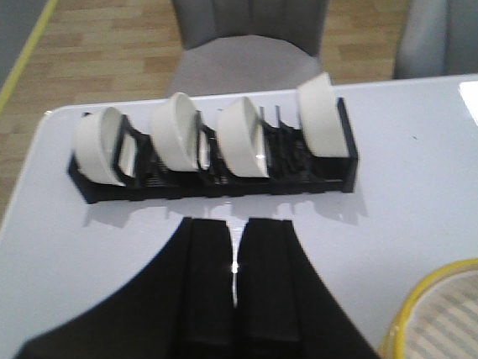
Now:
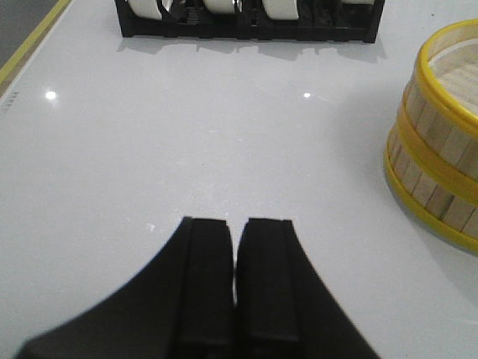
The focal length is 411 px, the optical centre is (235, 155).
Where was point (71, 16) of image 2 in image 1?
[33, 173]
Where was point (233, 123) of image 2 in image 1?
hidden
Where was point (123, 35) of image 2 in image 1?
[87, 202]
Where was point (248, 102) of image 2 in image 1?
hidden
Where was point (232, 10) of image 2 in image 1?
[195, 169]
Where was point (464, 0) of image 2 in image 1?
[449, 109]
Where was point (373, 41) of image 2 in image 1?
[352, 191]
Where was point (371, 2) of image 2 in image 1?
[344, 156]
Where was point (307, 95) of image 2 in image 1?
hidden
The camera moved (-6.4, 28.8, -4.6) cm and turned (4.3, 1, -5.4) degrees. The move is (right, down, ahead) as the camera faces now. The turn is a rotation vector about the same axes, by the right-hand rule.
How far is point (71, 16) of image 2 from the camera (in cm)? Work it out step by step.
In image 1: (33, 173)
Lens distortion: small
With the camera's turn undone = (33, 173) rotated by (-4.3, -1, 5.4) degrees = (21, 185)
Disparity in y = 185 − 16 = 169 px
Pixels from centre = 185 − 155 = 30 px
Depth = (focal length × move down − pixels from centre × move ahead) ÷ disparity = (411 × 28.8 − 30 × (-4.6)) ÷ 169 = (11836.8 − (-138)) ÷ 169 = 11974.8 ÷ 169 = 70.9 cm
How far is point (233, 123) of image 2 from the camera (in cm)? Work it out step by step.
In image 1: hidden, so can't triangulate
Estimated depth ≈ 51.5 cm
